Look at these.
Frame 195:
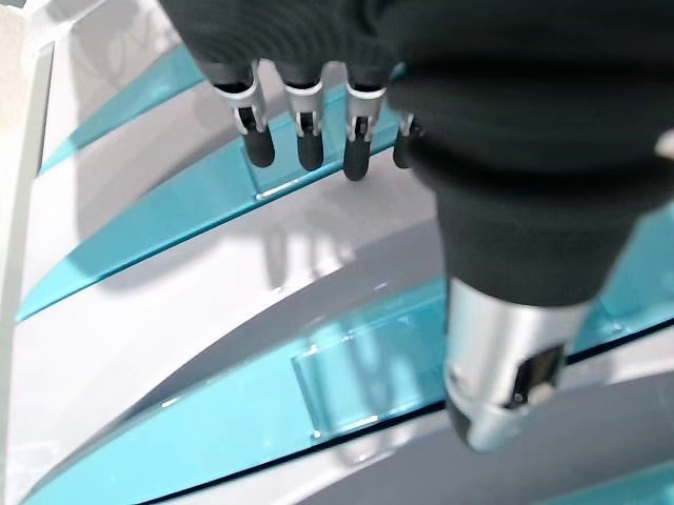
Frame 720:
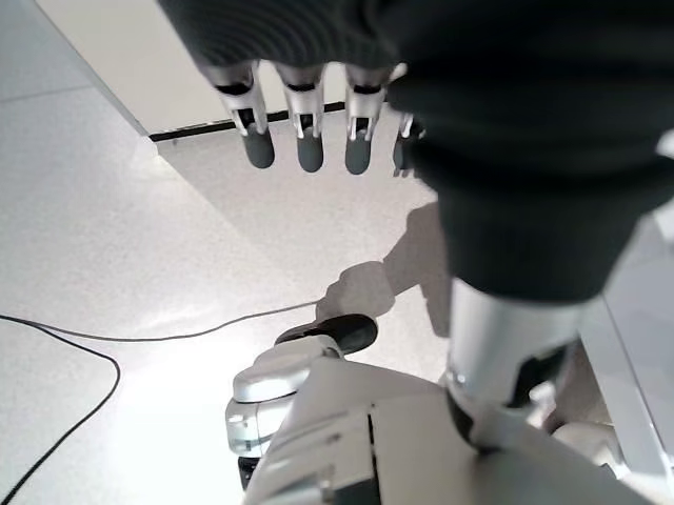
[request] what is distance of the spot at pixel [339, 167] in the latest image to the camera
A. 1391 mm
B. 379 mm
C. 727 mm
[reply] C.
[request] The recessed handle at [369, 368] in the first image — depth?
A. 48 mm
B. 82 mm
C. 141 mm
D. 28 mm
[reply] C.
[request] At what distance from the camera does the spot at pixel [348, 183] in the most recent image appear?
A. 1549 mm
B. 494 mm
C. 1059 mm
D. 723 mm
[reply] D.
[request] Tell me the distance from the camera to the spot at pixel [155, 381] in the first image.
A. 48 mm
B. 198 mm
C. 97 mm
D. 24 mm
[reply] B.
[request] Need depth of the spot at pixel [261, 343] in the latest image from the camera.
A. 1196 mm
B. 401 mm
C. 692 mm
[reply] C.
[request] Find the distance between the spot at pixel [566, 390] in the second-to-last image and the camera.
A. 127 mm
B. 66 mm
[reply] A.
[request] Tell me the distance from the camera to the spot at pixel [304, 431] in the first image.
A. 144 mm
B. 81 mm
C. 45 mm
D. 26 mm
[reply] A.
